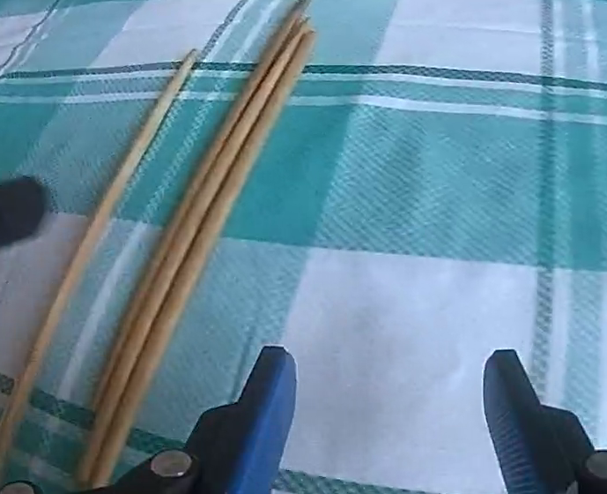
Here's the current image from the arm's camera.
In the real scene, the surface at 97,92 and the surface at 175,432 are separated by 20 cm, point to point.
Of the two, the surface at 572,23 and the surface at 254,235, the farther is the surface at 572,23.
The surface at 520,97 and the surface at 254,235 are 12 cm apart.
